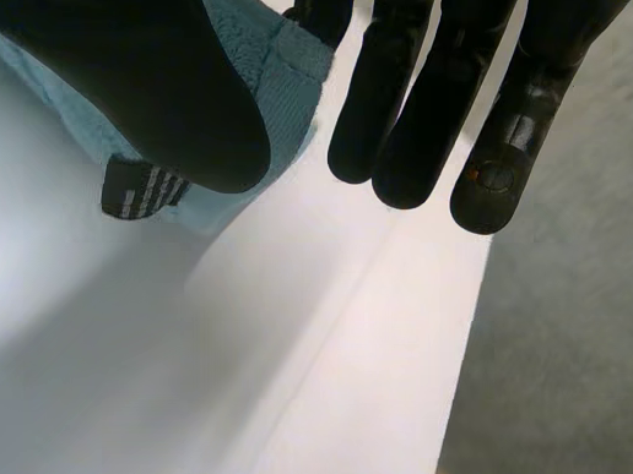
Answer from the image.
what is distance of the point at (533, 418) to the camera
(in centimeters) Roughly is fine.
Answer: 99
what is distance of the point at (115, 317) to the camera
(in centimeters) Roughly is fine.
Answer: 26
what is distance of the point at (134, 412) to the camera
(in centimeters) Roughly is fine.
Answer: 25
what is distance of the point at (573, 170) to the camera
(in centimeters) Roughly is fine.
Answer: 70
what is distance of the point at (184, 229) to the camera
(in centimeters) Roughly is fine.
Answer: 31
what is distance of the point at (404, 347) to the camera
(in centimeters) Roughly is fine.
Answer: 40
